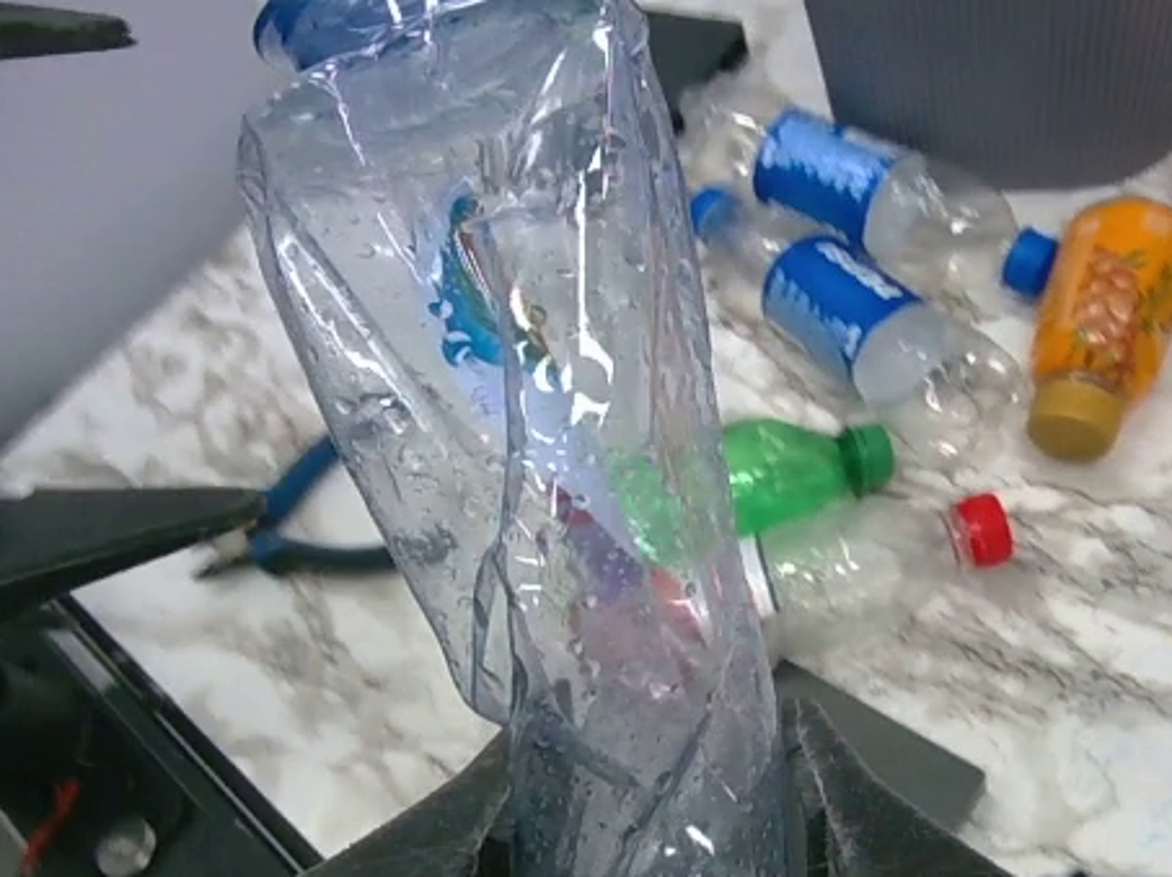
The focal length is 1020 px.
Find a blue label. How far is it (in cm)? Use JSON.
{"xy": [816, 172], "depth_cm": 53.2}
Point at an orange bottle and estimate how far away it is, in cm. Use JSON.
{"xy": [1121, 270], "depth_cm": 44.4}
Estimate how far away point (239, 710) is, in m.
0.526
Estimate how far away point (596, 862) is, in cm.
10.4
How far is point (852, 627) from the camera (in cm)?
46.5
